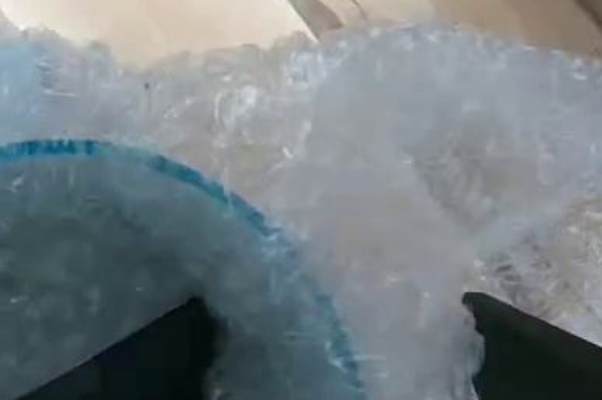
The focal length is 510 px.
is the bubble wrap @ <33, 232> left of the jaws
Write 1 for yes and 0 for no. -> 1
